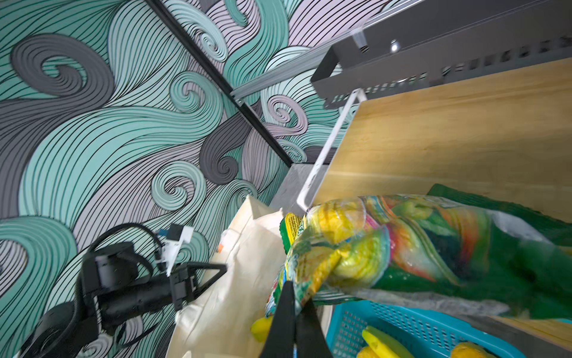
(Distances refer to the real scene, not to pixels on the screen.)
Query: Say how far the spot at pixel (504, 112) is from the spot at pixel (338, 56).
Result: 31.9 centimetres
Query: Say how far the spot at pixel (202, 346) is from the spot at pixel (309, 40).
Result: 65.5 centimetres
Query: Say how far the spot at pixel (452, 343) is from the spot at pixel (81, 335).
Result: 57.5 centimetres
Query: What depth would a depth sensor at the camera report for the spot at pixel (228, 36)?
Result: 58.9 centimetres
